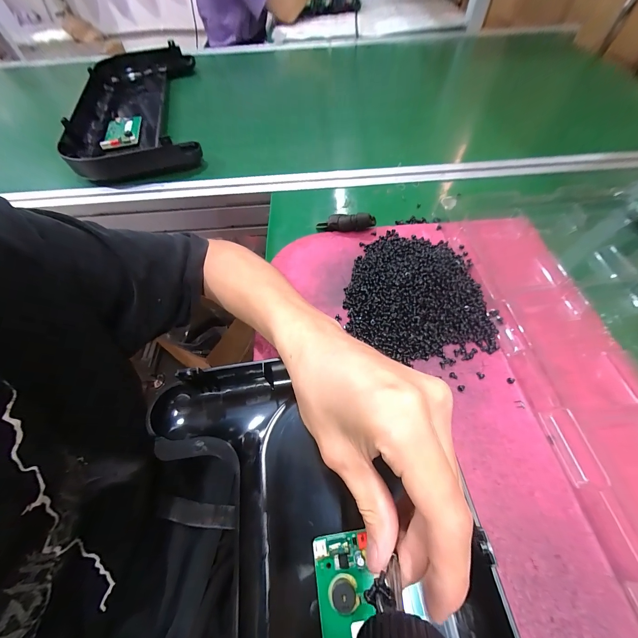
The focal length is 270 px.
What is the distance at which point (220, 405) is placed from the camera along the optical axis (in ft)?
0.739

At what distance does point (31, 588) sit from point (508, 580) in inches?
12.71

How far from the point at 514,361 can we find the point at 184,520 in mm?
393

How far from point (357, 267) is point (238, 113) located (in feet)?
3.342

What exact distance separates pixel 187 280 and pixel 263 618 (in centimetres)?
27.1

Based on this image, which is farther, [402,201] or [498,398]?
[402,201]

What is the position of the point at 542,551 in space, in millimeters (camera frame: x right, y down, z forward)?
(145, 151, 177)

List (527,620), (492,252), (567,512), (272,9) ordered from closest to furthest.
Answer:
1. (527,620)
2. (567,512)
3. (492,252)
4. (272,9)

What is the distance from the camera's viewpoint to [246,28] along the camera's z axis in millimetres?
903

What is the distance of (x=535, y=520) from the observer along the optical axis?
0.607ft

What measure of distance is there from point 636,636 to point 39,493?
1.255 ft

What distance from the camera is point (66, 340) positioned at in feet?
0.693

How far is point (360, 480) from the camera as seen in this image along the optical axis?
0.135 meters

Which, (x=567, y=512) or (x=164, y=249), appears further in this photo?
(x=164, y=249)

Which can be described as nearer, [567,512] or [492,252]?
[567,512]

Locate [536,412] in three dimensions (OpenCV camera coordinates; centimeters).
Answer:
(17.5, 7.5, 22.0)

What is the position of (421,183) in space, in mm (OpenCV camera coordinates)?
(149, -197, 396)

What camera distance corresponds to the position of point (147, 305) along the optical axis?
0.259m

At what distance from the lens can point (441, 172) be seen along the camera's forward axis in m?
0.403

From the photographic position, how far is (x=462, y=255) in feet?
0.991

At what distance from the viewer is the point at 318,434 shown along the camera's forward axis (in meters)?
0.142

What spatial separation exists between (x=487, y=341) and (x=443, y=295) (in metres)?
0.058

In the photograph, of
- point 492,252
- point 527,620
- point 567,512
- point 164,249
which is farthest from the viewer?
point 492,252
